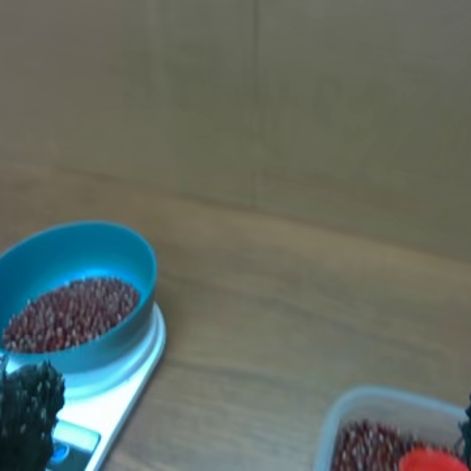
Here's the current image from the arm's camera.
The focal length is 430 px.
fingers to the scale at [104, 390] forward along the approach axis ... 23 cm
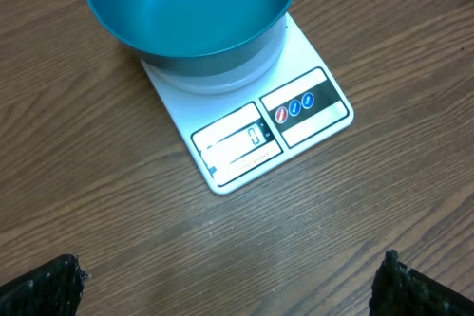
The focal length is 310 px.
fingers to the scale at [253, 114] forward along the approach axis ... 20 cm
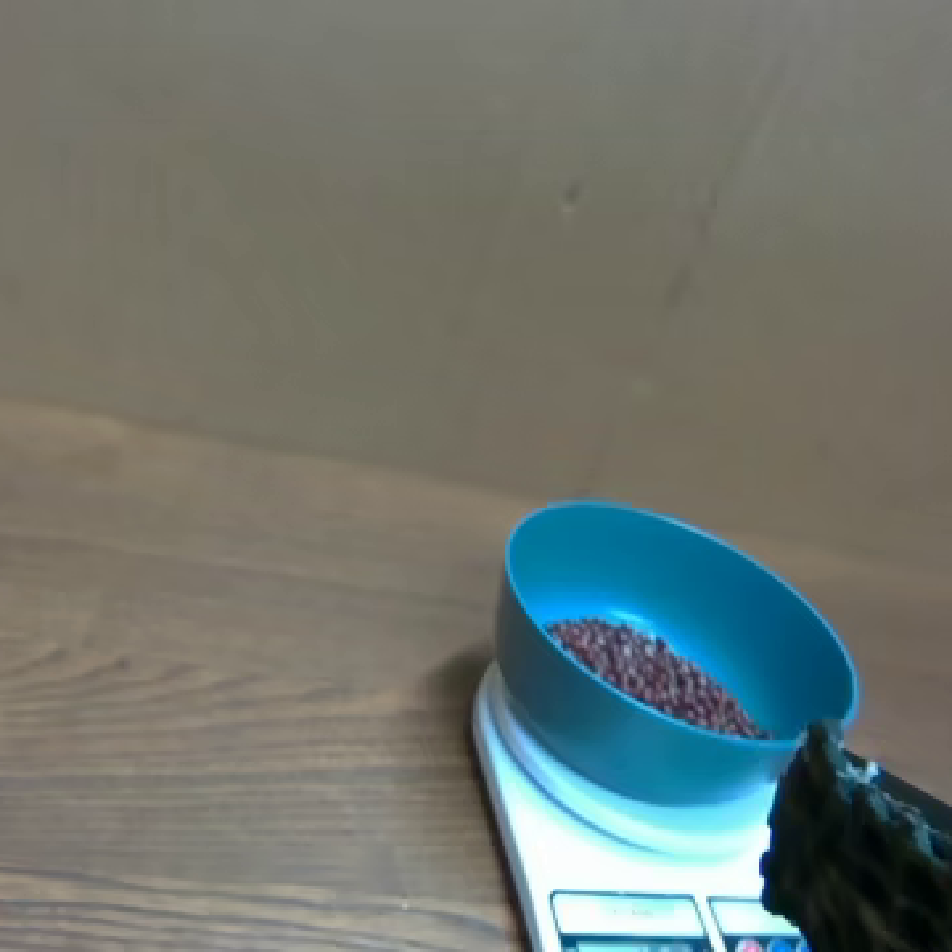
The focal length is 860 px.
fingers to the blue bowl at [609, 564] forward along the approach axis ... 33 cm
